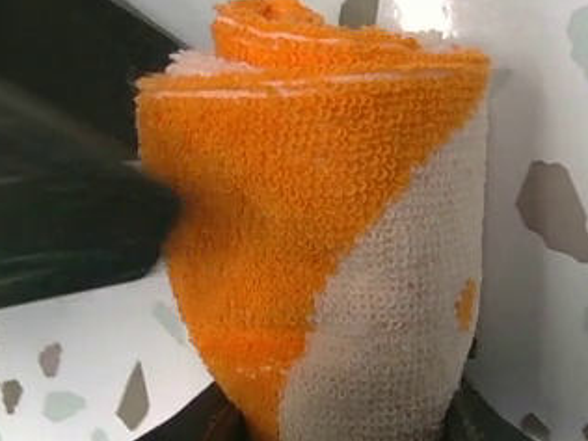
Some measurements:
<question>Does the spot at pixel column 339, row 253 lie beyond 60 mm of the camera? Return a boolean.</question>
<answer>true</answer>
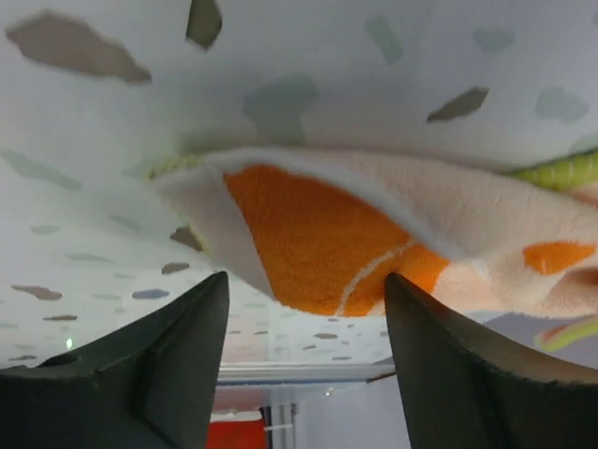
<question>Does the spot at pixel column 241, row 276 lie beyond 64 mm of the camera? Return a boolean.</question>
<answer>true</answer>
